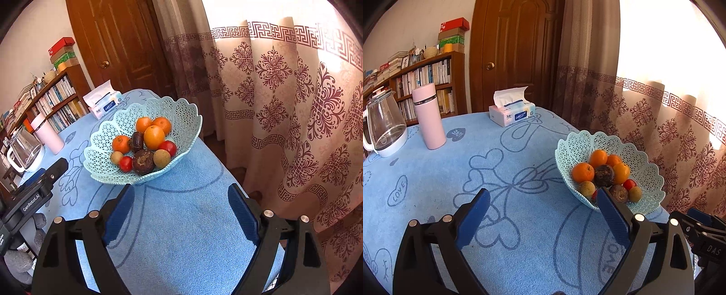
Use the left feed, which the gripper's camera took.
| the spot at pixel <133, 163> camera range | 20.7 cm |
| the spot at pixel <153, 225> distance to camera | 15.0 cm |
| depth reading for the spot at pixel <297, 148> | 28.4 cm |
